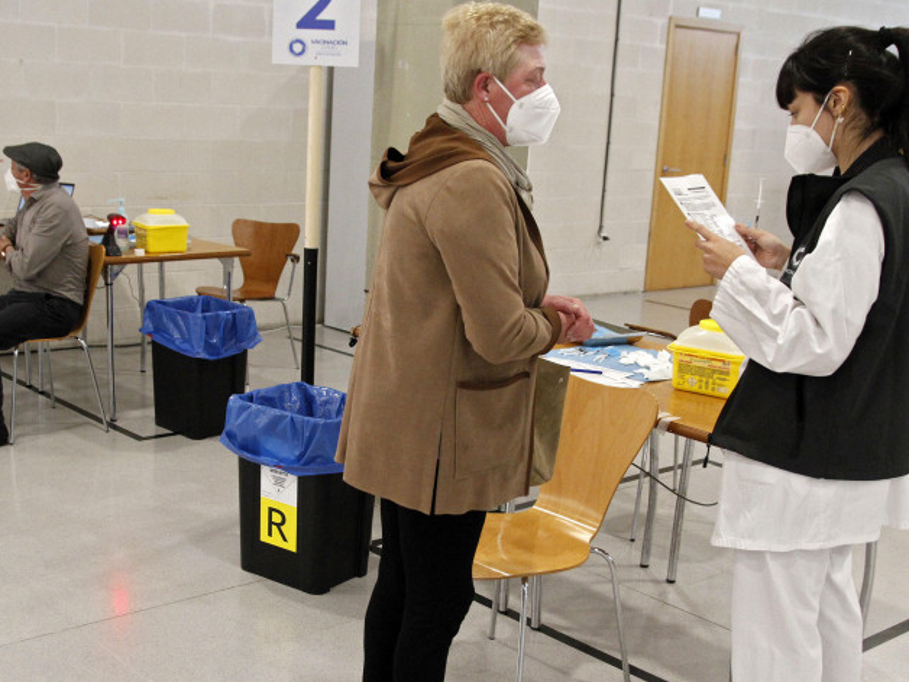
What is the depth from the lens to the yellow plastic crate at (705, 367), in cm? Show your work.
Edges: (669, 347), (742, 359)
Actual size across the line of sight ≈ 20.5 cm
Size in the image = √((742 - 669)² + (359 - 347)²) = 74 px
Focal length ≈ 1080 px
Depth = focal length · actual size / size in the image = 1080 · 20.5 / 74 = 299.2 cm
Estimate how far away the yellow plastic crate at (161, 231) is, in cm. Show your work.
Edges: (132, 226), (189, 226)
Actual size across the line of sight ≈ 27.9 cm
Size in the image = 189 - 132 = 57 px
Depth = focal length · actual size / size in the image = 1080 · 27.9 / 57 = 528.6 cm
